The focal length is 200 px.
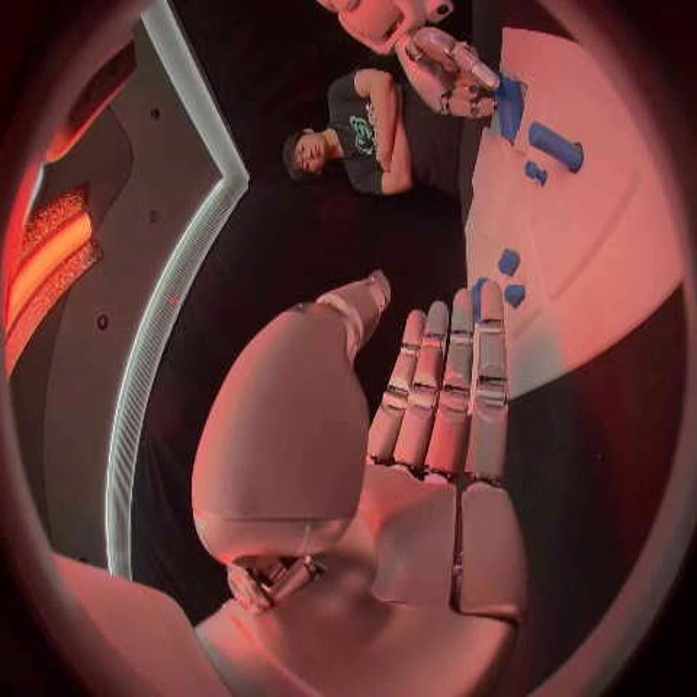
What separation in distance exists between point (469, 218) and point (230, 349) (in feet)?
3.908

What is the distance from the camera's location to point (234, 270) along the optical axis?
1149 mm

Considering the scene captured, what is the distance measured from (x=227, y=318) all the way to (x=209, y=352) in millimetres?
208

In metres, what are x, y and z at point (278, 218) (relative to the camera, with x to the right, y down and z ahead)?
(-0.490, -0.708, 1.174)

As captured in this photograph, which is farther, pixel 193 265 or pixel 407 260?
pixel 193 265

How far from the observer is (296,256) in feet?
3.444

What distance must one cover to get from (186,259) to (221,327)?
0.689m

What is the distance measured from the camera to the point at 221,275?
46.18 inches

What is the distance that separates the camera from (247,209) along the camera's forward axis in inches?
51.05

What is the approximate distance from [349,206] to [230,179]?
3.861ft

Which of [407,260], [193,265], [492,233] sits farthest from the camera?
[193,265]

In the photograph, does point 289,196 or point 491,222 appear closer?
point 491,222

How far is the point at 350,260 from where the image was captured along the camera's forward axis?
3.172ft

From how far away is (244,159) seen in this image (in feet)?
4.350

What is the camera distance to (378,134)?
60.0 centimetres

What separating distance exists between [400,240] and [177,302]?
1.657 metres

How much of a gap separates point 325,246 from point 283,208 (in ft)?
1.614

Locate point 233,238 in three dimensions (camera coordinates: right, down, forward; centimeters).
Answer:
(-88.5, -66.4, 124.4)

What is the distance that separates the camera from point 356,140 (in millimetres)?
696

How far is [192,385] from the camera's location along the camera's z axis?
1.032 meters

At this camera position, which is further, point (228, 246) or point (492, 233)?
point (228, 246)

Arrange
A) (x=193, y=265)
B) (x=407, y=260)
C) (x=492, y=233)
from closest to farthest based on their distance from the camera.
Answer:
(x=492, y=233)
(x=407, y=260)
(x=193, y=265)

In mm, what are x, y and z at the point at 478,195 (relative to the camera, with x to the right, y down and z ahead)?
(240, -229, 277)
